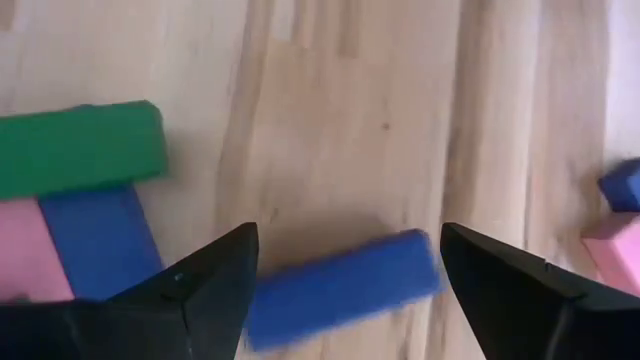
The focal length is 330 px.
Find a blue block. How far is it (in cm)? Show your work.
Location: (374, 279)
Endpoints: (328, 259), (349, 321)
Size in the image = sqrt((349 - 328)^2 + (321 - 259)^2) = 65 px
True size: about 2.3 cm
Distance = focal length * true size / size in the image = 330 * 2.3 / 65 = 11.7 cm
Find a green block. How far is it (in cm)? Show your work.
Location: (87, 146)
Endpoints: (74, 108), (85, 188)
Size in the image = sqrt((85 - 74)^2 + (188 - 108)^2) = 81 px
True size: about 2.4 cm
Distance = focal length * true size / size in the image = 330 * 2.4 / 81 = 9.8 cm
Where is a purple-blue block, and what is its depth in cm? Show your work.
Location: (618, 184)
Endpoints: (619, 165), (619, 211)
Size in the image = 211 - 165 = 46 px
True size: about 2.3 cm
Distance = focal length * true size / size in the image = 330 * 2.3 / 46 = 16.5 cm
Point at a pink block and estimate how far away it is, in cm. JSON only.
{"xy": [612, 241], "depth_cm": 14.5}
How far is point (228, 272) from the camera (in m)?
0.079
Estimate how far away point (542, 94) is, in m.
0.162
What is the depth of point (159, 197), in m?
0.126
